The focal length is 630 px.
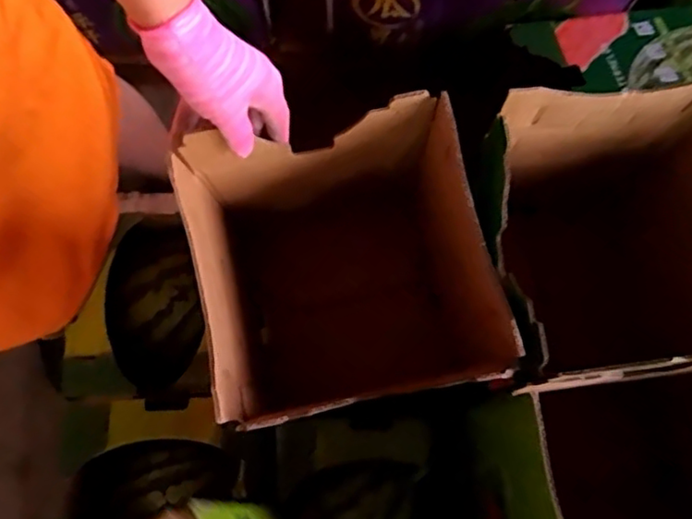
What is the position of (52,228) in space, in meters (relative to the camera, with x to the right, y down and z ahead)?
(-0.323, -0.034, 0.693)

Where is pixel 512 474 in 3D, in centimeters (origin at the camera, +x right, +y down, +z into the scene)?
(14.4, 18.6, 54.8)

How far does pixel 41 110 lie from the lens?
0.630 metres

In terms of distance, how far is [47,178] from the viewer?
2.191ft

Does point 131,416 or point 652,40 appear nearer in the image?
point 131,416

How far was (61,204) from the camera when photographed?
2.277 feet

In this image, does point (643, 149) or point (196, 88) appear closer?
point (196, 88)

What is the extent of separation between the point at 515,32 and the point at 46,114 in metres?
0.619

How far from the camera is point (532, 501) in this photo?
505 millimetres

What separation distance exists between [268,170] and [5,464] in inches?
33.82

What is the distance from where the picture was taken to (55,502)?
104.8cm

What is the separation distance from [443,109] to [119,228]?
0.469m

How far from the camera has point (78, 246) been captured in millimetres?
729

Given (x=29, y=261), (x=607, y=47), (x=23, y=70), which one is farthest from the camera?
(x=607, y=47)

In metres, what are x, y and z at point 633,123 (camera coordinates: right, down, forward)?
(0.249, -0.118, 0.546)

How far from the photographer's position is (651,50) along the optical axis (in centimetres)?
88.4

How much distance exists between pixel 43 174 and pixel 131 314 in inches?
7.78

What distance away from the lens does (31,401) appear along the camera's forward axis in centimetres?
113.6

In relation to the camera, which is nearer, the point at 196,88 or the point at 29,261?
the point at 196,88

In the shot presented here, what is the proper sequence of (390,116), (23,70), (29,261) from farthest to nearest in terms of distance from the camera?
1. (29,261)
2. (23,70)
3. (390,116)

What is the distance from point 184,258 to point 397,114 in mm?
410

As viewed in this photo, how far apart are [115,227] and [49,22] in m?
0.251

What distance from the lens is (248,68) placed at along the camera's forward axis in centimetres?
44.2
